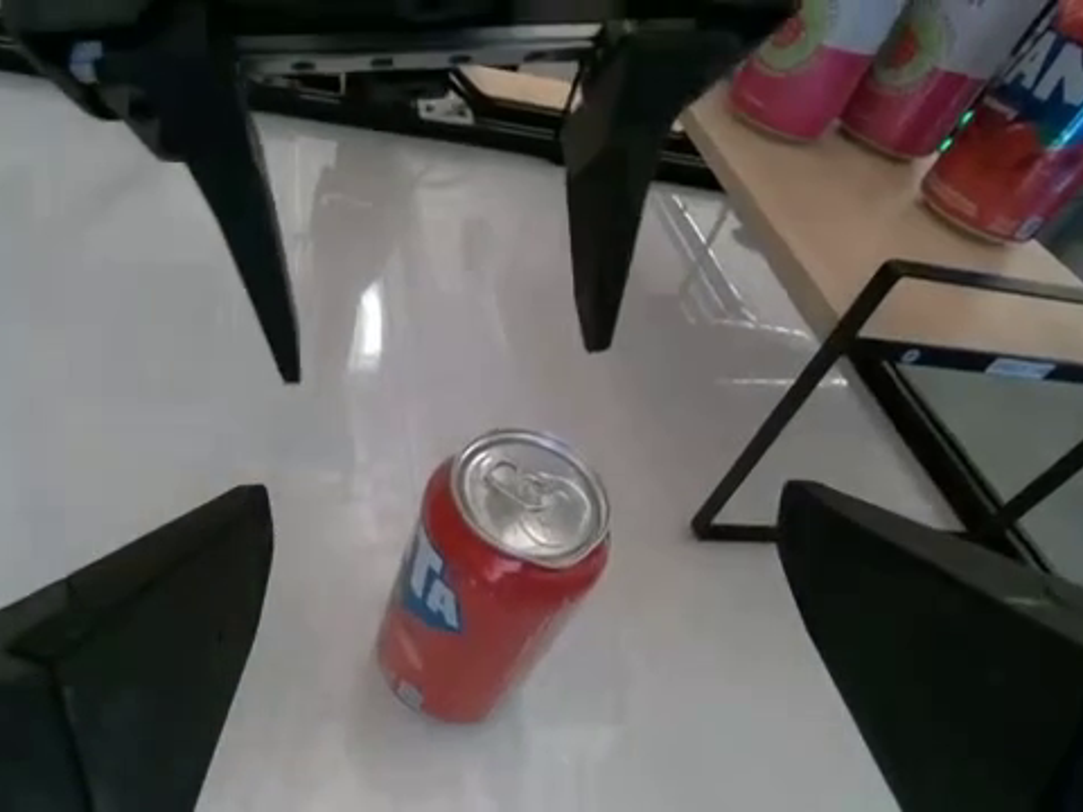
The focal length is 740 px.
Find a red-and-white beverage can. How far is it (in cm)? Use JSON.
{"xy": [946, 48], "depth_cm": 41.7}
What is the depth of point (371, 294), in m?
0.48
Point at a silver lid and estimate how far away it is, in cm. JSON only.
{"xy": [531, 495], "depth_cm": 23.6}
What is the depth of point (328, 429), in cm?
39.2
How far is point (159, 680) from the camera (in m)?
0.07
